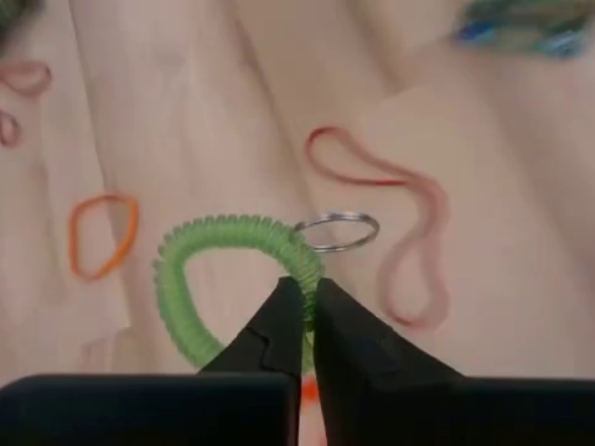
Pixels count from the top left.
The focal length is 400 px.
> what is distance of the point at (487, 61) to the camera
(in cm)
25.0 centimetres
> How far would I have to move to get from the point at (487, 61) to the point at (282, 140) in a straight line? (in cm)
13.4 centimetres
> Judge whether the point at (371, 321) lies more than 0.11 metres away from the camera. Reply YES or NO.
NO
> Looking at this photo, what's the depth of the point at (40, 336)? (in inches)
10.3 inches
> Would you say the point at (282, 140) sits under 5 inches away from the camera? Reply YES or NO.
NO
